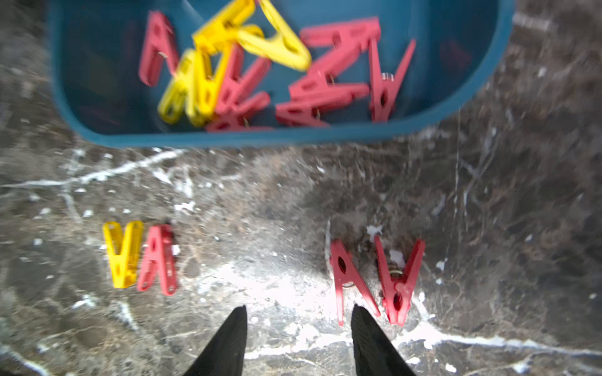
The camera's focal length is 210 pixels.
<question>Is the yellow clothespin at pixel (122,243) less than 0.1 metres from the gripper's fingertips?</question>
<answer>no</answer>
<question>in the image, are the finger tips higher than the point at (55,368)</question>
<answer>yes</answer>
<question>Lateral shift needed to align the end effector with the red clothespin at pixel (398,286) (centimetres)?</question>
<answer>right by 6.7 centimetres</answer>
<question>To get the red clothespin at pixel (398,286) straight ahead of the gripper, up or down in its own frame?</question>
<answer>down</answer>
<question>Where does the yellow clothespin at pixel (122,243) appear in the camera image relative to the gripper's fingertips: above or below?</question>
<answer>above</answer>
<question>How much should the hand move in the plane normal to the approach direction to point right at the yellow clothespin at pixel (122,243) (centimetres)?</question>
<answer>left by 16.3 centimetres; down by 3.7 centimetres</answer>
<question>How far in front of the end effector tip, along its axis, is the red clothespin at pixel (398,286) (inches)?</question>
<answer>about 1.5 inches</answer>
